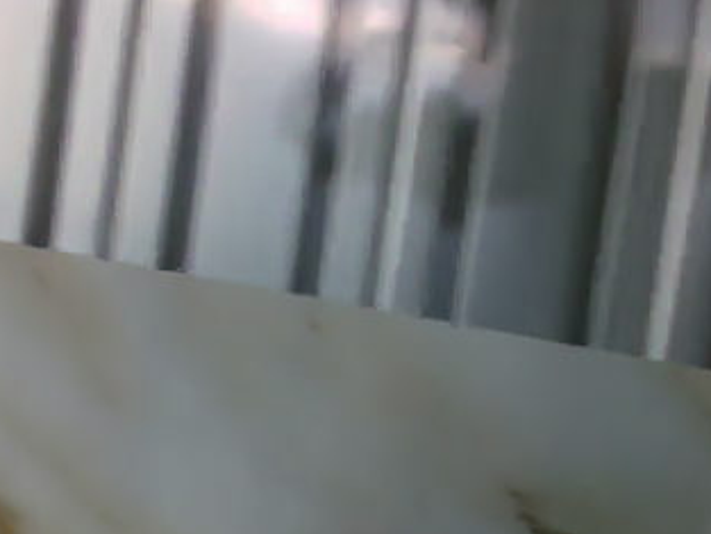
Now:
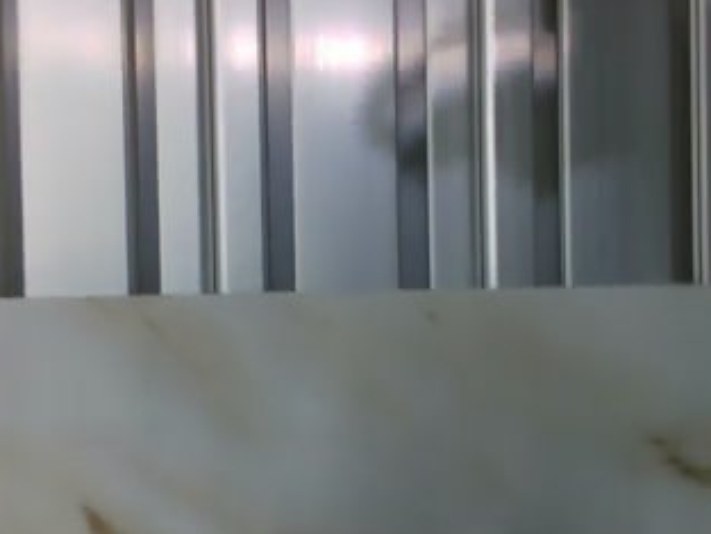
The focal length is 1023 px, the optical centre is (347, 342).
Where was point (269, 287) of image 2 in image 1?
[164, 262]
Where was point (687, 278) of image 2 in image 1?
[580, 336]
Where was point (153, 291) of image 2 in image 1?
[47, 244]
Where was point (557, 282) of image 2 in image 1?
[448, 316]
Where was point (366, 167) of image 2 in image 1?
[279, 160]
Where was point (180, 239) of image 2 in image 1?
[81, 196]
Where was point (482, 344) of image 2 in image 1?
[357, 359]
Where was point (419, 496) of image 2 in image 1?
[264, 495]
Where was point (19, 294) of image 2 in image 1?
out of view
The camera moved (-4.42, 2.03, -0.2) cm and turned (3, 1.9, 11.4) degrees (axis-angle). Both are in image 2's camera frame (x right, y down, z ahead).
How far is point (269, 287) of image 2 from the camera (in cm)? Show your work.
Same point in image 1: (164, 262)
Lens distortion: small
With the camera's turn undone = (164, 262) rotated by (-3, -1.9, -11.4) degrees = (122, 356)
Parallax in x = 122 - 269 = -147 px
Pixels from centre = 122 - 347 = -225 px
Depth = (focal length * move right - pixels from centre * move ahead) / parallax = (1023 * (-4.42) - (-225) * (-0.2)) / (-147) = (-4521.66 - 45) / (-147) = -4566.66 / (-147) = 31.1 cm
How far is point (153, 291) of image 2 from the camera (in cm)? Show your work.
Same point in image 1: (47, 244)
Lens distortion: small
With the camera's turn undone = (47, 244) rotated by (-3, -1.9, -11.4) degrees = (2, 362)
Parallax in x = 2 - 153 = -151 px
Pixels from centre = 2 - 347 = -345 px
Depth = (focal length * move right - pixels from centre * move ahead) / parallax = (1023 * (-4.42) - (-345) * (-0.2)) / (-151) = (-4521.66 - 69) / (-151) = -4590.66 / (-151) = 30.4 cm
